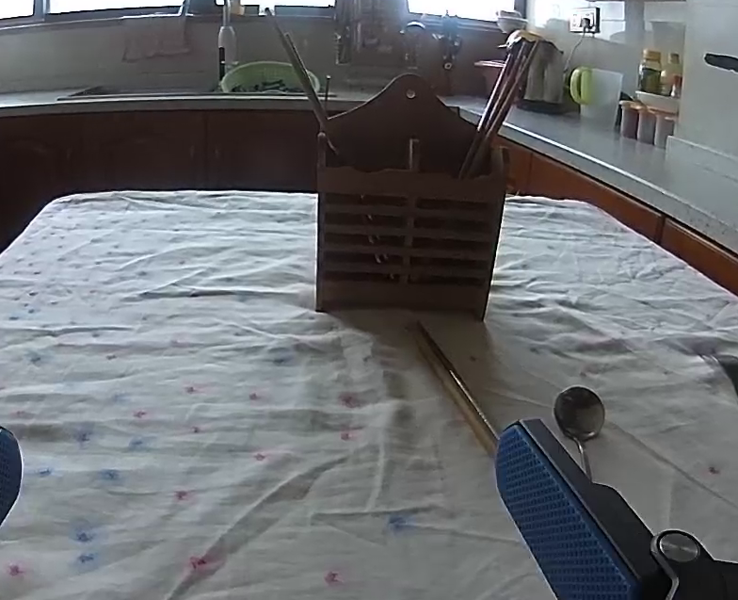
<question>Judging from the image, how far is the spot at pixel x=521, y=467 from the spot at pixel x=243, y=257?
(A) 30 cm
(B) 20 cm
(C) 47 cm
(D) 13 cm</question>
<answer>C</answer>
<question>what depth is the spot at pixel x=119, y=199 at
(A) 698 cm
(B) 69 cm
(C) 149 cm
(D) 322 cm</question>
<answer>B</answer>
<question>How far back from the lens is the spot at pixel x=141, y=180?
(A) 149 cm
(B) 33 cm
(C) 70 cm</question>
<answer>A</answer>
<question>Find the distance between the spot at pixel x=150, y=24 and the camera.
(A) 38 cm
(B) 82 cm
(C) 178 cm</question>
<answer>C</answer>
<question>20 cm — is the spot at pixel x=439, y=444 closer than that to the camera?
(A) No
(B) Yes</question>
<answer>A</answer>
<question>The spot at pixel x=243, y=257 vs the spot at pixel x=521, y=467: is the first one nearer the camera?
(A) No
(B) Yes</question>
<answer>A</answer>
<question>Estimate the distance from the camera to the spot at pixel x=494, y=531.
(A) 26 cm
(B) 52 cm</question>
<answer>A</answer>
